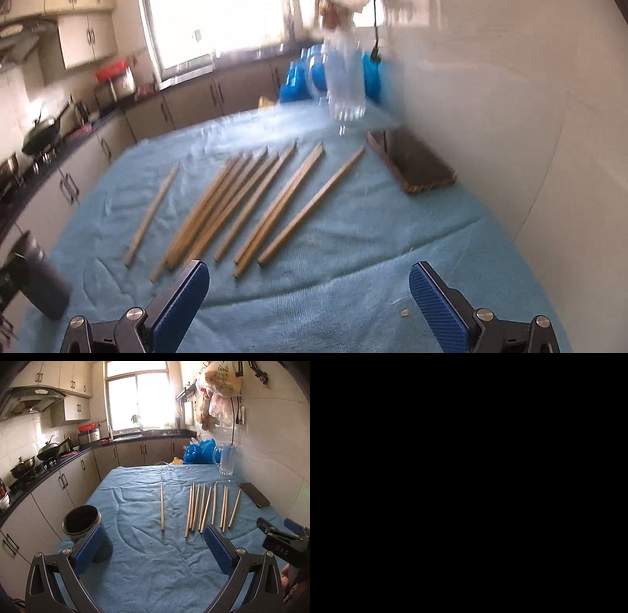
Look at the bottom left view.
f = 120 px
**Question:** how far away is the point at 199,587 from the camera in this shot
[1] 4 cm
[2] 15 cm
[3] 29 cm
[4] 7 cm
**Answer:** [2] 15 cm

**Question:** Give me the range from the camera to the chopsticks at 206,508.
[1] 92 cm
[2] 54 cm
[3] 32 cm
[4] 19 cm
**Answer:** [3] 32 cm

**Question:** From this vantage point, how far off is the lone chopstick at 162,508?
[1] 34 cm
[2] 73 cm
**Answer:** [1] 34 cm

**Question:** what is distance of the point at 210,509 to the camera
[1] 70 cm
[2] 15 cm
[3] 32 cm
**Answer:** [3] 32 cm

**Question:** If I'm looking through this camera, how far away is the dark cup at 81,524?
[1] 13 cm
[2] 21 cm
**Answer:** [2] 21 cm

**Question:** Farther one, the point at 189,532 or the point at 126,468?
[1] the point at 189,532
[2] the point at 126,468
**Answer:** [2] the point at 126,468

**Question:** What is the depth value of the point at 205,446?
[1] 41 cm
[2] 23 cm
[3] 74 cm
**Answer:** [3] 74 cm

